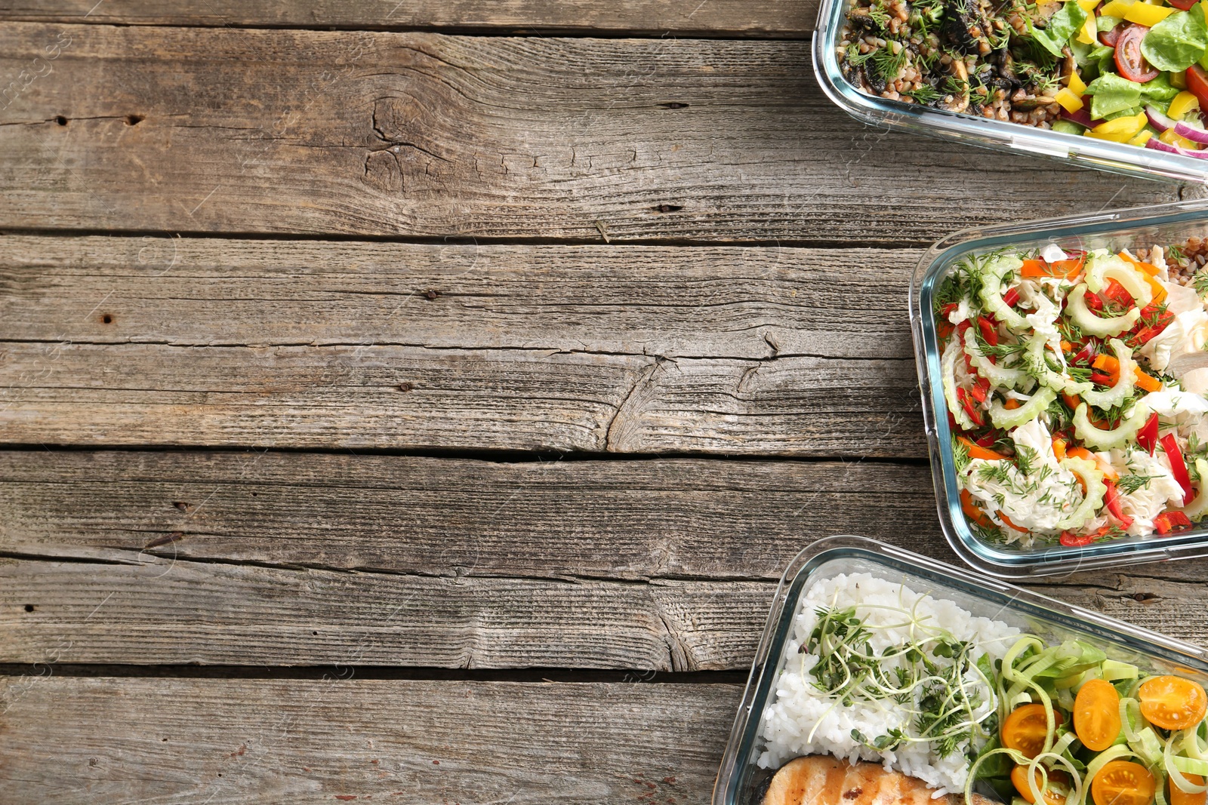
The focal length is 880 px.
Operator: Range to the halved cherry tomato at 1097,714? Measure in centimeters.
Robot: 38.1 cm
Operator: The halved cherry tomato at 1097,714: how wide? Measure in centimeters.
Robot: 1.9 cm
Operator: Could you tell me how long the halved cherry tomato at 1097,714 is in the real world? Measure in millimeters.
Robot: 31 mm
